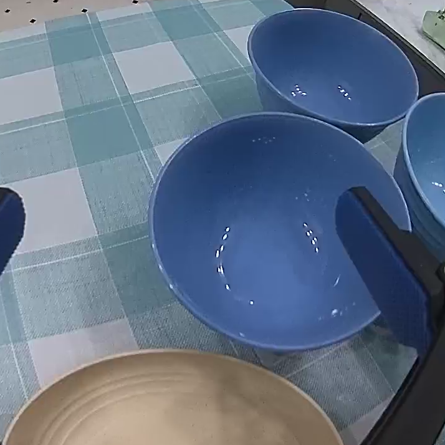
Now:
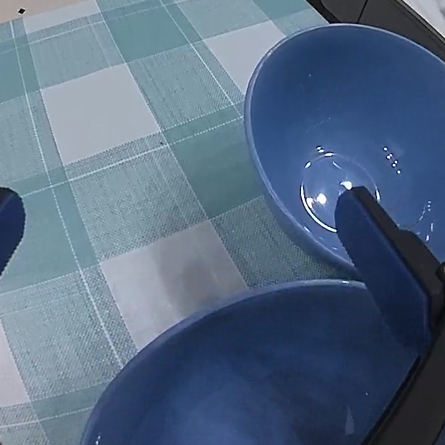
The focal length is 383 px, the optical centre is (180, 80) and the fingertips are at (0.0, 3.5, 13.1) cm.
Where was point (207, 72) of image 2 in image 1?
[227, 49]
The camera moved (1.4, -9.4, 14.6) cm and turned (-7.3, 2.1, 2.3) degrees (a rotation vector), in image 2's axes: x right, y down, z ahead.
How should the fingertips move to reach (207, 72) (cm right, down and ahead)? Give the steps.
In image 1: (227, 49)
Lens distortion: small
Without the rotation = (227, 49) rotated by (7.3, -2.1, -2.3) degrees = (211, -2)
Parallax in y = -2 - 72 = -74 px
Pixels from centre = -2 - 80 = -82 px
Depth = (focal length * move down - pixels from centre * move ahead) / parallax = (383 * (-9.4) - (-82) * 14.6) / (-74) = (-3600.2 - (-1197.2)) / (-74) = -2403 / (-74) = 32.5 cm
Right of the camera = (x - centre x) * depth / focal length = (207 - 180) * 32.5 / 383 = 2.3 cm
Down from the camera = (y - centre y) * depth / focal length = (72 - 80) * 32.5 / 383 = -0.7 cm
Offset = (right, down, depth) - fingertips = (2.3, -0.7, 32.5) - (0.0, 3.5, 13.1) = (2.3, -4.2, 19.4) cm
Is that point where the fingertips would close? no
